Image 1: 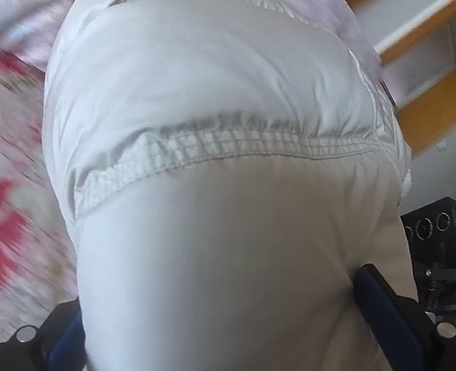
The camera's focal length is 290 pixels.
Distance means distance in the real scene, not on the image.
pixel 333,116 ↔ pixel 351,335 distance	8.4 cm
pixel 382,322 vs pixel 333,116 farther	pixel 333,116
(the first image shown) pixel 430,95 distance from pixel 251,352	178.6 cm
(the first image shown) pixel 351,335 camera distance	9.0 cm
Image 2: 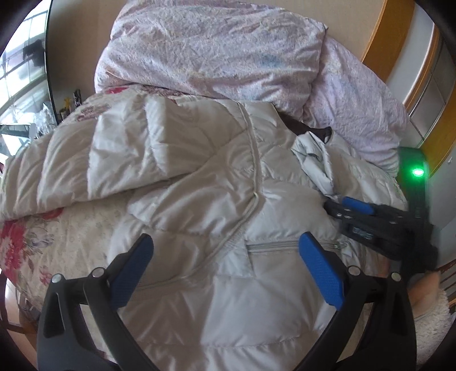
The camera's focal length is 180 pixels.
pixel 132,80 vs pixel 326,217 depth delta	17.2 cm
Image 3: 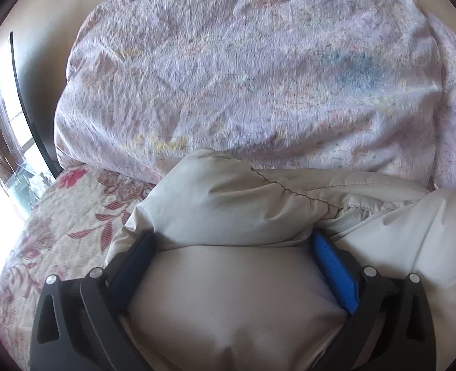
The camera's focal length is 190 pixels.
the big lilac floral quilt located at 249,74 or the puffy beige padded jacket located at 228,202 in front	the puffy beige padded jacket
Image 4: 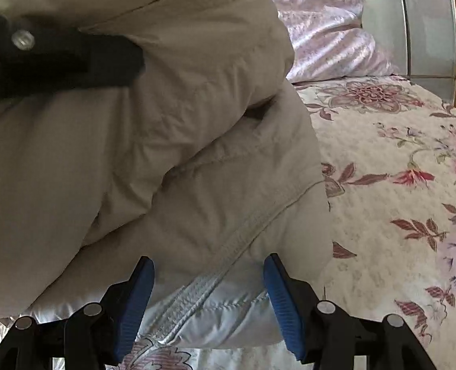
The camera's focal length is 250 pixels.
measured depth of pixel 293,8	39.0 cm
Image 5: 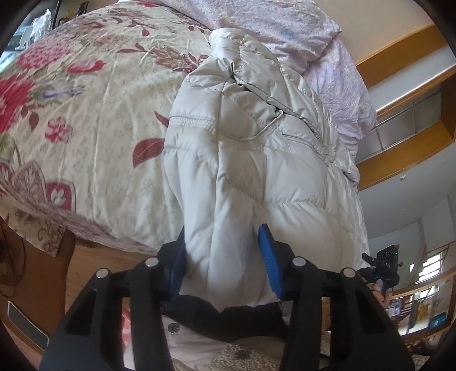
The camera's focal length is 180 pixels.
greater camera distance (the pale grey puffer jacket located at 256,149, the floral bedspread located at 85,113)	the pale grey puffer jacket
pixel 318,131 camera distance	28.5 cm
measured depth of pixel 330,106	54.7 cm
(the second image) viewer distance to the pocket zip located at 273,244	15.6 cm
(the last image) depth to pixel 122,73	13.4 cm
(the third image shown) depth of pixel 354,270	6.5 cm
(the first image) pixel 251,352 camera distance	7.3 cm
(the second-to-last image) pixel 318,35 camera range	39.6 cm
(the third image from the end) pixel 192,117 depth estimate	16.1 cm
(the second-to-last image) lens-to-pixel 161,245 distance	10.9 cm
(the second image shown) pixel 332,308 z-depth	11.9 cm
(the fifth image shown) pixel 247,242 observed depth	10.5 cm
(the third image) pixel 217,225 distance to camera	9.4 cm
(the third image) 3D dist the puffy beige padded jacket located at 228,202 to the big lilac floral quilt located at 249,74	11.9 cm
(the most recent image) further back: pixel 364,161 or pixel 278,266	pixel 364,161
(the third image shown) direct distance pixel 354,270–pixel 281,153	10.7 cm
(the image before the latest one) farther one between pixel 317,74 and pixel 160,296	pixel 317,74
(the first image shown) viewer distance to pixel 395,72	120.4 cm
